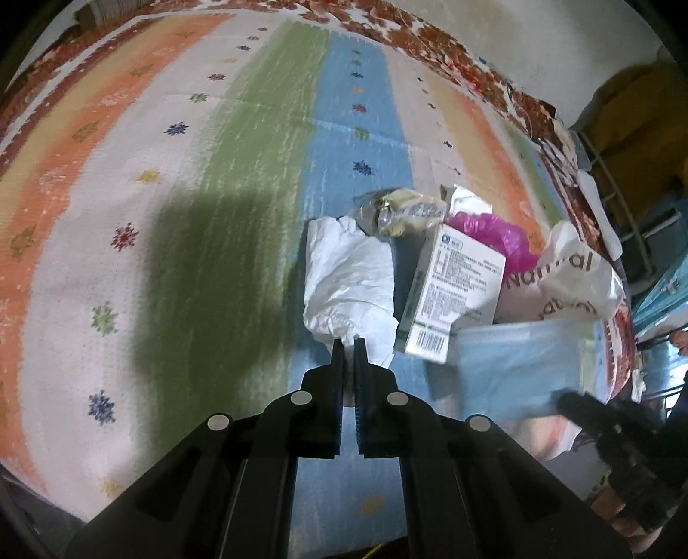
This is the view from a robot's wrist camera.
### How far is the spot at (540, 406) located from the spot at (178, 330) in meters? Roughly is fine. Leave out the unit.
0.24

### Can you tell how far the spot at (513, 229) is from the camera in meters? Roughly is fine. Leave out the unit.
0.20

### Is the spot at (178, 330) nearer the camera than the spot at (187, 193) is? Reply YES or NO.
YES

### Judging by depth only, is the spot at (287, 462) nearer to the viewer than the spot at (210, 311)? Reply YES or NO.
YES

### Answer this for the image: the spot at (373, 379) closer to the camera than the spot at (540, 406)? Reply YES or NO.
YES

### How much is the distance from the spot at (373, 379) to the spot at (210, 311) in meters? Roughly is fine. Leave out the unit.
0.11

